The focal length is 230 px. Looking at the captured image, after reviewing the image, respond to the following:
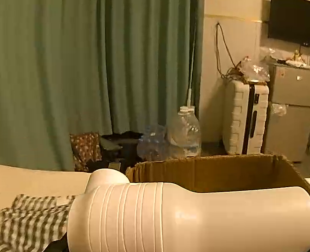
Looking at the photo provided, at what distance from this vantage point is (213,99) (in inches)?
80.98

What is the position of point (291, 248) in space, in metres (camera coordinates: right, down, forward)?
(0.056, 0.051, 0.076)

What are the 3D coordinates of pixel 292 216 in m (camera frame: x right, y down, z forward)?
(0.056, 0.037, 0.080)

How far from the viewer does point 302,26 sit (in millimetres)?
1616

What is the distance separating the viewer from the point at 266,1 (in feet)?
5.490

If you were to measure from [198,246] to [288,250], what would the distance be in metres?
0.039

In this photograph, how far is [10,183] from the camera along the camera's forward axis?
0.573m

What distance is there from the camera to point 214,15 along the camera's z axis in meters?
1.822

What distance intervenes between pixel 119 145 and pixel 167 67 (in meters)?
0.794

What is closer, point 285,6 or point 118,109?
point 285,6

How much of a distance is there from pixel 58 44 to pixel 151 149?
0.987 m

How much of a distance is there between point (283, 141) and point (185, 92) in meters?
0.958

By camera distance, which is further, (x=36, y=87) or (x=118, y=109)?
(x=118, y=109)

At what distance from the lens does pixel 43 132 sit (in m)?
1.276

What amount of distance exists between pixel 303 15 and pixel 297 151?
1.204 metres

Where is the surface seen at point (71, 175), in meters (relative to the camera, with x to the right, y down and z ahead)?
(-0.230, 0.127, 0.604)

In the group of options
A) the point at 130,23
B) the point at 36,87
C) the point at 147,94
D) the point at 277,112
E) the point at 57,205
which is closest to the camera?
the point at 57,205

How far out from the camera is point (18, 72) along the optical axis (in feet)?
3.391

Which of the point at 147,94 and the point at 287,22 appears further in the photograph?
the point at 147,94

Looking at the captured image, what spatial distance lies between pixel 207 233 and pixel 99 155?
70.19 inches

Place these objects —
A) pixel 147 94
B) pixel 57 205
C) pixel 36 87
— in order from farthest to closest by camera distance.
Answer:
pixel 147 94
pixel 36 87
pixel 57 205

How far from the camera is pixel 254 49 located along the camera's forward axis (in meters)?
1.827

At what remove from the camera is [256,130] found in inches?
65.25
